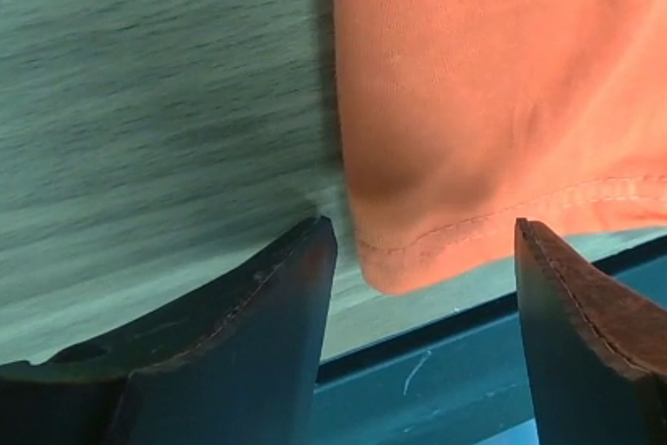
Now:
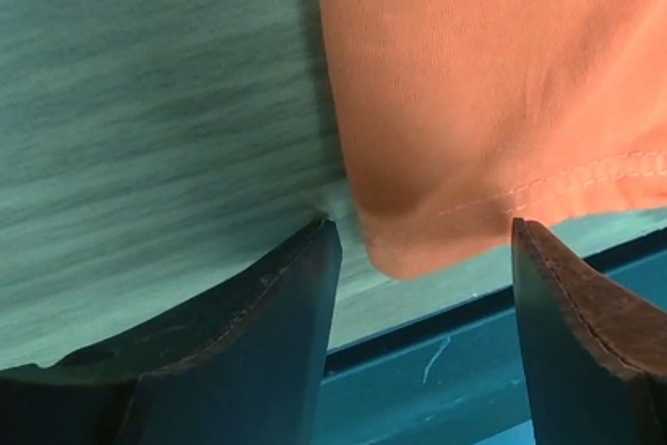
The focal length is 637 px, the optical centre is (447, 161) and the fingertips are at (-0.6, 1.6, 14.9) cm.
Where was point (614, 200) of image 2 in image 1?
[590, 221]
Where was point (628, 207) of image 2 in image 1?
[602, 228]
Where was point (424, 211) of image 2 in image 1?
[417, 230]
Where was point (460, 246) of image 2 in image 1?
[448, 262]
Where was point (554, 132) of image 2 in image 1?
[537, 159]
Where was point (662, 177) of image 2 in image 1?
[634, 201]
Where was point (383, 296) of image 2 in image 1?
[372, 310]
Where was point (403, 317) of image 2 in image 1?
[387, 331]
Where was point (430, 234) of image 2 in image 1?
[422, 251]
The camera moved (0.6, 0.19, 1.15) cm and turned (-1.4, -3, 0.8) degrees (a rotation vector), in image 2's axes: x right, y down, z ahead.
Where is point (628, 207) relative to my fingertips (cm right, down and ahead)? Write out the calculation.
Same point in image 1: (602, 228)
Lens distortion: small, but the point shifts too little to triangulate reliably
Estimated depth ~ 17.7 cm
Right of the camera = (x - centre x) * depth / focal length = (628 - 447) * 17.7 / 637 = 5.0 cm
Down from the camera = (y - centre y) * depth / focal length = (207 - 161) * 17.7 / 637 = 1.3 cm
Offset = (right, down, depth) - fingertips = (5.0, 1.3, 17.7) - (-0.6, 1.6, 14.9) = (5.6, -0.3, 2.8) cm
Between the fingers? no
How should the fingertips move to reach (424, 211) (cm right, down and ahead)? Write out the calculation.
Same point in image 1: (417, 230)
Lens distortion: small
Without the rotation = (417, 230) rotated by (1.4, 3, -0.8) degrees = (451, 214)
Disparity in x = 451 - 424 = 27 px
Pixels from centre = 451 - 447 = 4 px
Depth = (focal length * move right - pixels from centre * move ahead) / disparity = (637 * 0.6 - 4 * 1.15) / 27 = (382.2 - 4.6) / 27 = 377.6 / 27 = 14.0 cm
Right of the camera = (x - centre x) * depth / focal length = (424 - 447) * 14.0 / 637 = -0.5 cm
Down from the camera = (y - centre y) * depth / focal length = (211 - 161) * 14.0 / 637 = 1.1 cm
Offset = (right, down, depth) - fingertips = (-0.5, 1.1, 14.0) - (-0.6, 1.6, 14.9) = (0.1, -0.5, -0.9) cm
Between the fingers? maybe
